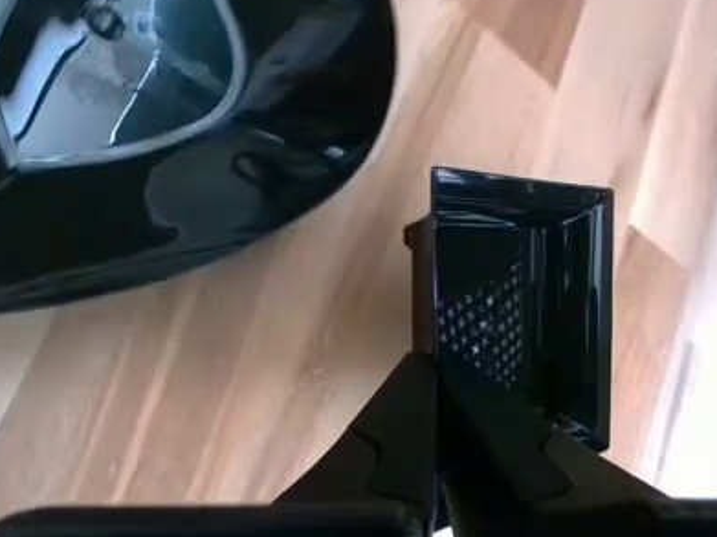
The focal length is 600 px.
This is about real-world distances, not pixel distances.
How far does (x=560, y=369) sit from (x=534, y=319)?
0.042 feet

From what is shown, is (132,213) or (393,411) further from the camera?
(132,213)

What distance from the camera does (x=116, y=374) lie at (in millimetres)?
104

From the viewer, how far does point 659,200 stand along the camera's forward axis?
18.8cm

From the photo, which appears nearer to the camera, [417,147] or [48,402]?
[48,402]

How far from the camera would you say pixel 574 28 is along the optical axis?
16.9 cm

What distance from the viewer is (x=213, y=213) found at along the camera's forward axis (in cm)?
10.8

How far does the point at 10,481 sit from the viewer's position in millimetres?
95

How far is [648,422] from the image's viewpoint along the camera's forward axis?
18.1cm

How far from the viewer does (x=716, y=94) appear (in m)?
0.209

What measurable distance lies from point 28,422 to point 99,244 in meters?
0.031

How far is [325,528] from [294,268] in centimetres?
8.9

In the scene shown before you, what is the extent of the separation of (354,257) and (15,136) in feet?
0.215

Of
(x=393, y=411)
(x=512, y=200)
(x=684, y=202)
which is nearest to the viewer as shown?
(x=393, y=411)

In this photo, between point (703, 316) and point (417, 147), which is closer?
point (417, 147)

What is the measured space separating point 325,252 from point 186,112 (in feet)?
0.126

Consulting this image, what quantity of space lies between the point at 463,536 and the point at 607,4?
0.537 ft

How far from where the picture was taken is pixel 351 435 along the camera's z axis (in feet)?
0.238

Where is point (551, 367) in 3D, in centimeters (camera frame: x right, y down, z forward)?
(4.5, 2.3, 13.5)

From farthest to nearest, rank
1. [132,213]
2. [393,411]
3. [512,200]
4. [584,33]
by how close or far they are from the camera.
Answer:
1. [584,33]
2. [512,200]
3. [132,213]
4. [393,411]

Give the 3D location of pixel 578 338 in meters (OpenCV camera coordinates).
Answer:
(0.050, 0.016, 0.132)

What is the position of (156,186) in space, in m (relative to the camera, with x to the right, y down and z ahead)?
(-0.034, -0.014, 0.103)

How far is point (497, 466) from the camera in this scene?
0.065 meters
